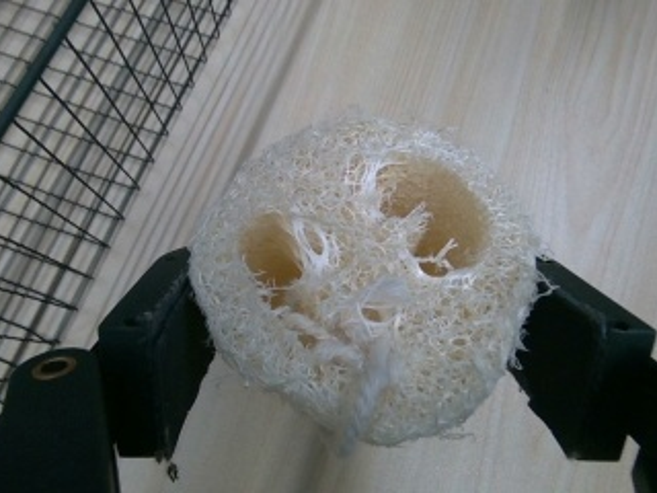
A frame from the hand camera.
[INFO] the loofah slice located at 366,278 / point 298,226 distance: 1.3 cm
[INFO] camera depth of point 206,161: 18.5 cm
